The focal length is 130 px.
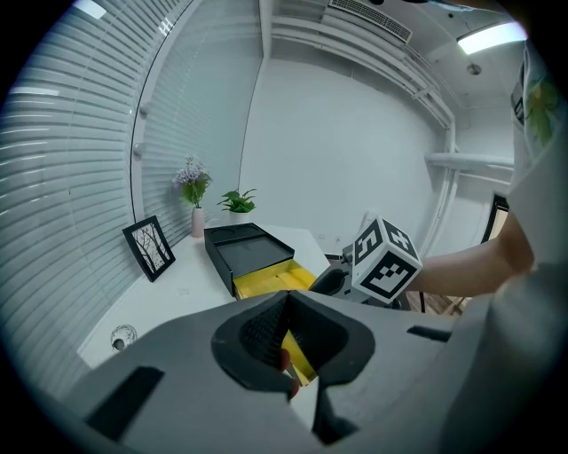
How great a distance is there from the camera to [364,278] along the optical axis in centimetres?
13.4

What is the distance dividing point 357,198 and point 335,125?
978 millimetres

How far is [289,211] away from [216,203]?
94.8 centimetres

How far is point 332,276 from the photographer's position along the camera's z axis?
0.239 m

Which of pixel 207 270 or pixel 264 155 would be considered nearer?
pixel 207 270

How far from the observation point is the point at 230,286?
292mm

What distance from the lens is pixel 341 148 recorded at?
1445mm

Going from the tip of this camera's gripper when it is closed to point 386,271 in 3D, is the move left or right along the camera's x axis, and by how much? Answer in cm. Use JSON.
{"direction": "right", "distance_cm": 10.4}

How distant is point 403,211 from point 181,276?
274.0 centimetres

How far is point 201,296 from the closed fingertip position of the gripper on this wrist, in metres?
0.292

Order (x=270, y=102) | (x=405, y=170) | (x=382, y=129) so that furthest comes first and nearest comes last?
(x=405, y=170) > (x=382, y=129) > (x=270, y=102)

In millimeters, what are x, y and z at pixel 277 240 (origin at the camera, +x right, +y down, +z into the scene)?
(-27, 49, 457)

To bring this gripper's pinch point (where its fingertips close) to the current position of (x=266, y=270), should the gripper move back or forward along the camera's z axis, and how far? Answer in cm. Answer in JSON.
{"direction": "forward", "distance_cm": 24.1}

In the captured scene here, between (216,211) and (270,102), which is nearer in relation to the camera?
(216,211)

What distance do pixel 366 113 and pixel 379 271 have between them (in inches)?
86.06

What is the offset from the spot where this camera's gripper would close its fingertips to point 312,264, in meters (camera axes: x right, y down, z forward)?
(0.096, 0.090, 0.378)

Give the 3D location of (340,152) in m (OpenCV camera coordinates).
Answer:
(0.678, -0.909, 1.463)

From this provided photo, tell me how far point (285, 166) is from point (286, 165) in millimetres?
14

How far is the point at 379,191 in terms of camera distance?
5.470 ft

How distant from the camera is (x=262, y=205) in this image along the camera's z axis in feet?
5.167

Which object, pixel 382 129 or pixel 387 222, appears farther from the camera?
pixel 382 129

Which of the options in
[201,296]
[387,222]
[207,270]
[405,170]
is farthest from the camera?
[405,170]

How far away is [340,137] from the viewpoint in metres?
1.401

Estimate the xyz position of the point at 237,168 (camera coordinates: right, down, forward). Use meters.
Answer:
(-0.454, -0.550, 1.179)

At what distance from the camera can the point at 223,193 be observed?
3.106ft

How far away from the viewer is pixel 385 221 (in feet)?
0.511

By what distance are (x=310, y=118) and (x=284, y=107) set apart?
0.319 m
